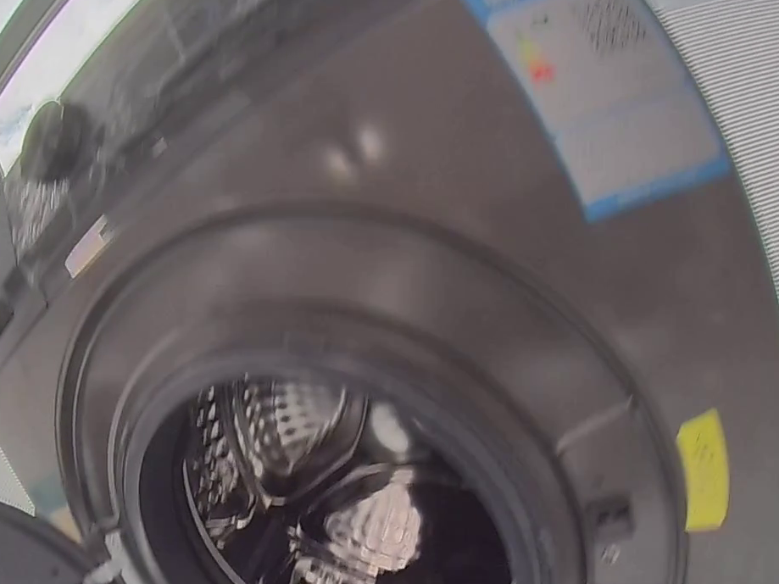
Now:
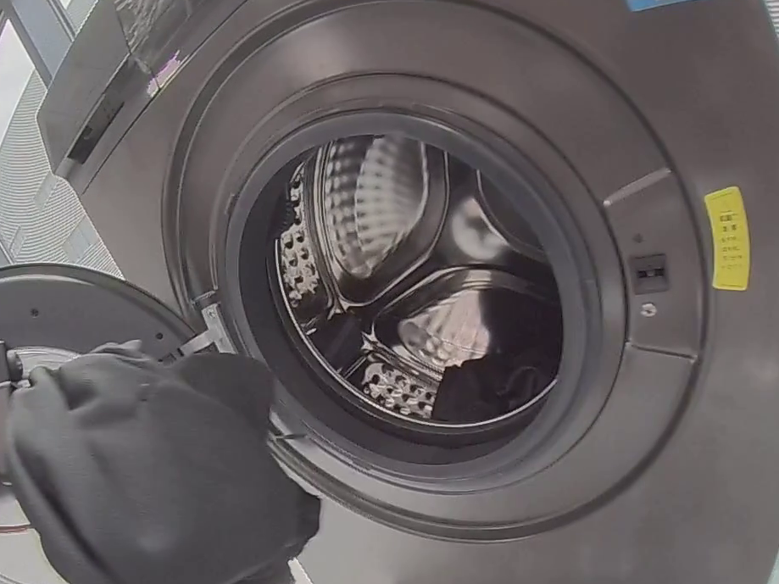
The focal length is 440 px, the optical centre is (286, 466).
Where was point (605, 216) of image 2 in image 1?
[557, 463]
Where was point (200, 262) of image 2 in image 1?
[101, 484]
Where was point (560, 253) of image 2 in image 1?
[505, 500]
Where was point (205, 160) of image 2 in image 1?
[99, 385]
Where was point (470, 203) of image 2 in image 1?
[392, 406]
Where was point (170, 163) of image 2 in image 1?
[63, 383]
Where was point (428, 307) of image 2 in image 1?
[354, 501]
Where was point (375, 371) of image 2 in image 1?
[303, 570]
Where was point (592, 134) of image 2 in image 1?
[541, 366]
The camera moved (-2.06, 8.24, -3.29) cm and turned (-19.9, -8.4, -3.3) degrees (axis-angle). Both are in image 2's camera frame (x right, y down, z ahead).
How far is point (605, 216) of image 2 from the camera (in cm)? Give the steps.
Same point in image 1: (557, 463)
Lens distortion: too large to triangulate
Depth ~ 19.1 cm
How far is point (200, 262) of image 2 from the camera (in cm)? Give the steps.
Same point in image 1: (101, 484)
Lens distortion: too large to triangulate
Depth ~ 40.5 cm
